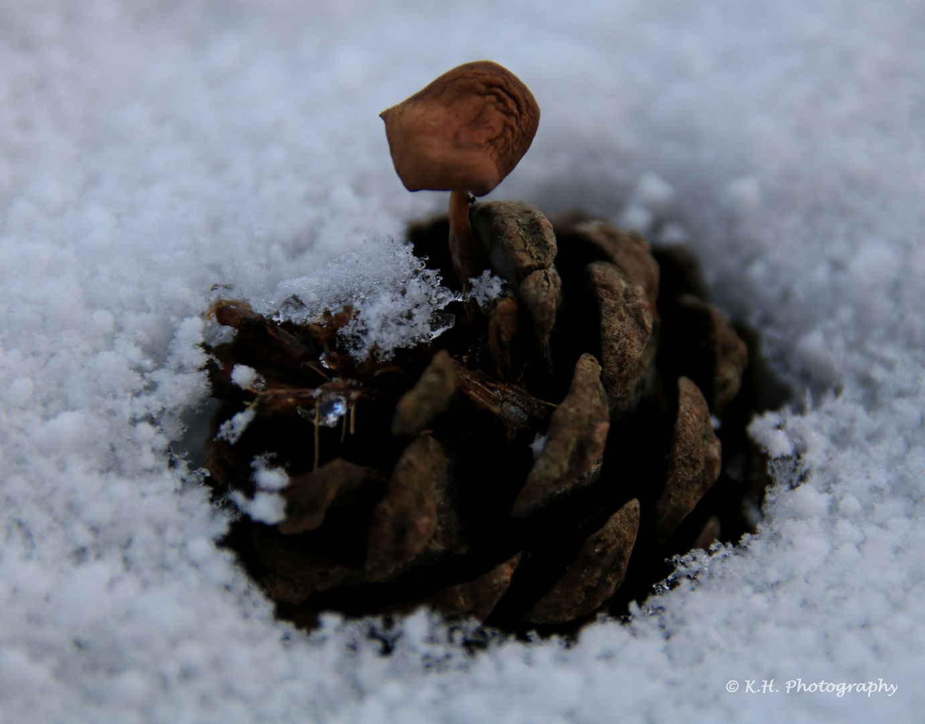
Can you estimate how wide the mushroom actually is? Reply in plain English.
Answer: To fit around the mushroom, the fingers should spread 14 millimetres.
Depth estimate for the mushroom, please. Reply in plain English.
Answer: The mushroom appears at a camera distance of 70 millimetres.
